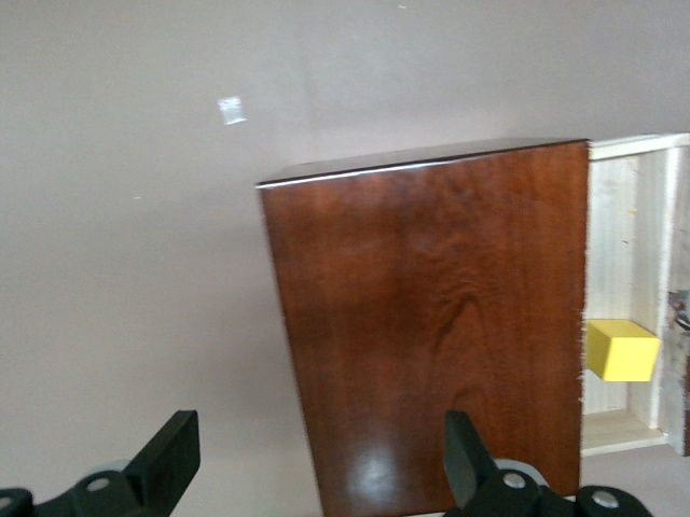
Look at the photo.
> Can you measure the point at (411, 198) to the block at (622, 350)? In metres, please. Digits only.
0.272
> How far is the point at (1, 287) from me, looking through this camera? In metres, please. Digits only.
0.559
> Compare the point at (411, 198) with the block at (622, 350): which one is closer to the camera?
point at (411, 198)
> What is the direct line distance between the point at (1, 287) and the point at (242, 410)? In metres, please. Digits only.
0.367
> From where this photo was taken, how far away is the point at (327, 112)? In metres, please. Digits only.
0.501
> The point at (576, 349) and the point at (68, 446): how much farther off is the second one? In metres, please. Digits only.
0.271
